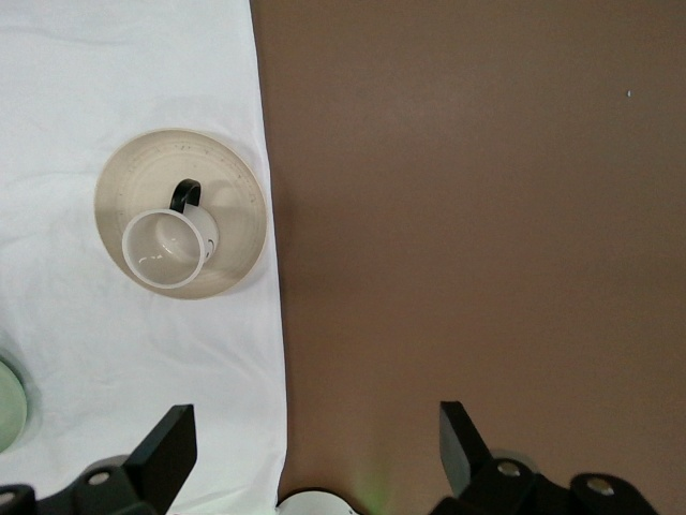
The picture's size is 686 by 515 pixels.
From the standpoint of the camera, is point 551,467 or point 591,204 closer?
point 591,204

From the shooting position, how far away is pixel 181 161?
54.1 centimetres

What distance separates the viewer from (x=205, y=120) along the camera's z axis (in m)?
0.533

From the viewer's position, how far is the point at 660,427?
665 millimetres

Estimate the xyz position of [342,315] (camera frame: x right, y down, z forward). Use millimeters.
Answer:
(-5, 83, 609)

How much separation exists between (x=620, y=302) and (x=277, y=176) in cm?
52.9

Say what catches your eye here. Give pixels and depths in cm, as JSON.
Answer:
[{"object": "mug", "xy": [166, 247], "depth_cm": 57.0}, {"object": "plate", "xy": [241, 197], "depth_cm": 55.5}]

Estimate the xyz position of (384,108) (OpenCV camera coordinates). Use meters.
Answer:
(0.050, -0.194, 0.535)

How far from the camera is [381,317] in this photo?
610 mm

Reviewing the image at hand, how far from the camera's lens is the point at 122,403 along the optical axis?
639 millimetres

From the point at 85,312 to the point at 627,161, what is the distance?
79.1 centimetres

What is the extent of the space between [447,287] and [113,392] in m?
0.532

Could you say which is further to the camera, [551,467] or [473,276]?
[551,467]

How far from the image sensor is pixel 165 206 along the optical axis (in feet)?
1.824

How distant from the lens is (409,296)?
1.975ft

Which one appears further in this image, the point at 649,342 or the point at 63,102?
the point at 649,342

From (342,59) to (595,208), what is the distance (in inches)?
15.66

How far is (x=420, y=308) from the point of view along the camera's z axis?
607 millimetres
